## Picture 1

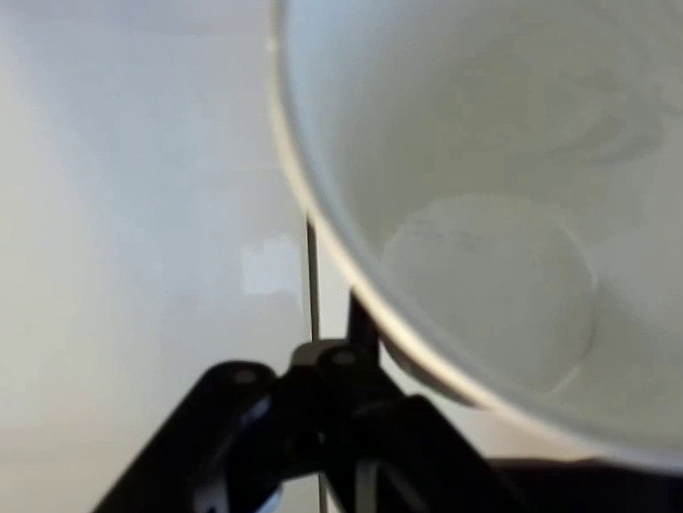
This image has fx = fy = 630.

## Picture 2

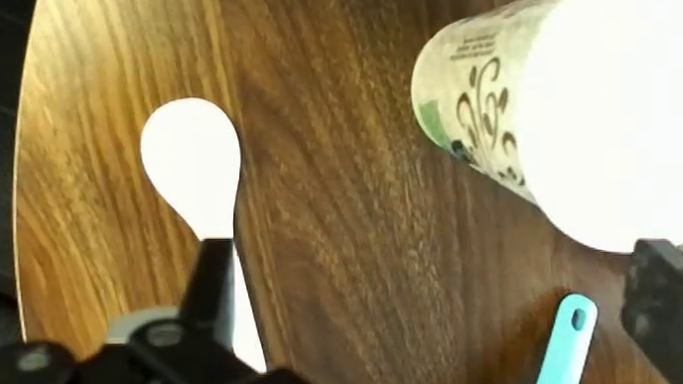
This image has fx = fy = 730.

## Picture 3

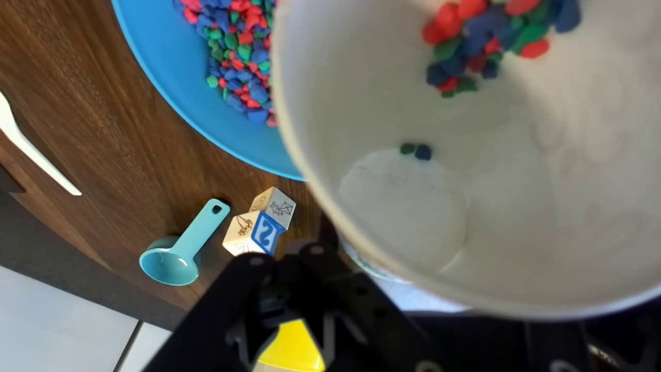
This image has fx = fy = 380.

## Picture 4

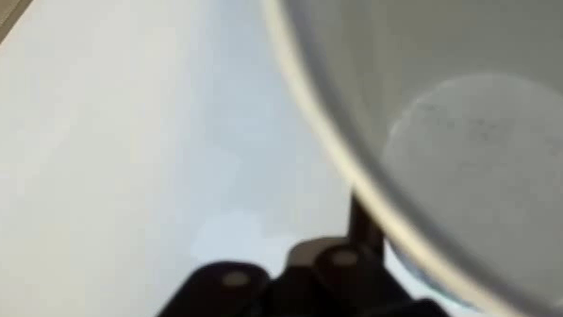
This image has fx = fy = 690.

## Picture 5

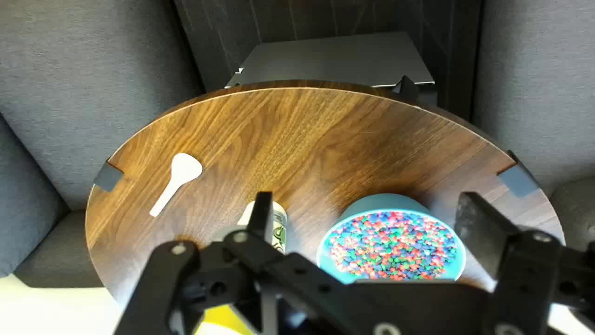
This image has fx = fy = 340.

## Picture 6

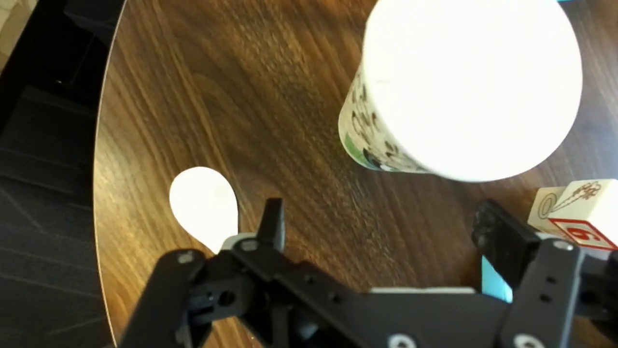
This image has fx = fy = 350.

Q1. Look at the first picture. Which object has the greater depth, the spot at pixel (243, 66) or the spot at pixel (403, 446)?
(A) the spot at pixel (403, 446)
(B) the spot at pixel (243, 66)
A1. (B) the spot at pixel (243, 66)

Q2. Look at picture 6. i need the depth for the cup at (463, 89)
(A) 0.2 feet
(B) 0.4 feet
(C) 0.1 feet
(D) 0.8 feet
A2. (B) 0.4 feet

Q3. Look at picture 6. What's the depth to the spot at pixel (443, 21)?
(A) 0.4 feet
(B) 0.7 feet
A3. (A) 0.4 feet

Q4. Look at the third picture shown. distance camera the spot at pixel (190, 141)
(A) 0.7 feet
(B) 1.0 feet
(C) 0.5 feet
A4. (B) 1.0 feet

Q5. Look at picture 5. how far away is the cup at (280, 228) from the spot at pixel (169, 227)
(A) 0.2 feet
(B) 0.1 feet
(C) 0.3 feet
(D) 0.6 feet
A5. (D) 0.6 feet

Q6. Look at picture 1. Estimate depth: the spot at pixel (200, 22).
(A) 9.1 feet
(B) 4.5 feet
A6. (B) 4.5 feet

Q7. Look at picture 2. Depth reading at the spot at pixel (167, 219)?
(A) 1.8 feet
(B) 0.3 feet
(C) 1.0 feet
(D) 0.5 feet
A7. (C) 1.0 feet

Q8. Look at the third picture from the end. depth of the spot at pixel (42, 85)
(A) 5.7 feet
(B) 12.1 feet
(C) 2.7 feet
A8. (A) 5.7 feet

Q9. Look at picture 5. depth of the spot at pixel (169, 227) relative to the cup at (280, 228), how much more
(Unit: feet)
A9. 0.3 feet.

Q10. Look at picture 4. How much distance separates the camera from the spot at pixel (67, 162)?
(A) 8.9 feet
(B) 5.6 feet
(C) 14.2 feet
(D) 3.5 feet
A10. (B) 5.6 feet

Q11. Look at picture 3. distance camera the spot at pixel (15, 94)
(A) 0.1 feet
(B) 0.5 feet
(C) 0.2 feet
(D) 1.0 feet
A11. (D) 1.0 feet

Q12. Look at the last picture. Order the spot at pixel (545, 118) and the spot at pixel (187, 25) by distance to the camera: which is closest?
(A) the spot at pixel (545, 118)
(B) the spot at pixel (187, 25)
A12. (A) the spot at pixel (545, 118)

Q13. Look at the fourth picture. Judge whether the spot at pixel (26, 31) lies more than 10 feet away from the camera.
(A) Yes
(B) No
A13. (B) No

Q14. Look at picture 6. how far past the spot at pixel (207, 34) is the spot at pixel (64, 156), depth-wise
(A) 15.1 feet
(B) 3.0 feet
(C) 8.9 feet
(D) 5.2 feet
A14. (B) 3.0 feet

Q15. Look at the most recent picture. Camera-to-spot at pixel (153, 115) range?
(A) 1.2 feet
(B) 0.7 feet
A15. (B) 0.7 feet

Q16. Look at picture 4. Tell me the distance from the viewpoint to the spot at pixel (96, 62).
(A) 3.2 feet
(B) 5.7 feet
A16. (B) 5.7 feet

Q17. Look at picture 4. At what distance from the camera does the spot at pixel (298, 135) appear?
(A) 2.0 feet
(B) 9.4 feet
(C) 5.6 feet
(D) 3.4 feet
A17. (C) 5.6 feet

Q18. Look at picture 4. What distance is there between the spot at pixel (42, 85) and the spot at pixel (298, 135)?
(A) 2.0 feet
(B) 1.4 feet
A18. (A) 2.0 feet

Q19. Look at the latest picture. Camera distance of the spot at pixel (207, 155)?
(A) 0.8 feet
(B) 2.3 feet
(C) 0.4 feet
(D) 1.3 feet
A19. (A) 0.8 feet

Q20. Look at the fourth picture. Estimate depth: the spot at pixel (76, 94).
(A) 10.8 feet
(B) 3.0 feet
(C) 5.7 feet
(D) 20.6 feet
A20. (C) 5.7 feet

